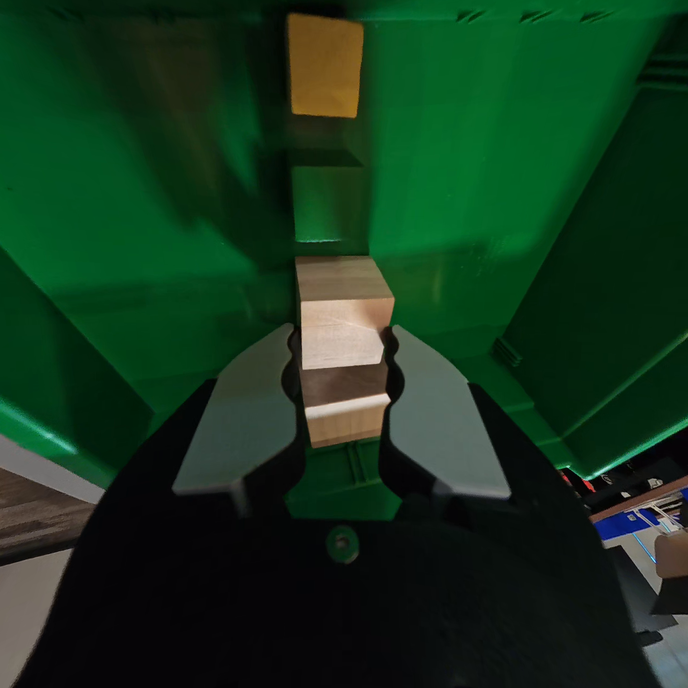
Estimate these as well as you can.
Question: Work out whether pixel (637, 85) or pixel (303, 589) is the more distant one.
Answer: pixel (637, 85)

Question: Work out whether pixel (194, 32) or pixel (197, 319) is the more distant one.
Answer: pixel (197, 319)

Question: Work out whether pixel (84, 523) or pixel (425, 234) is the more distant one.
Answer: pixel (84, 523)

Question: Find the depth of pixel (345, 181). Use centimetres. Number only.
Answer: 9.8

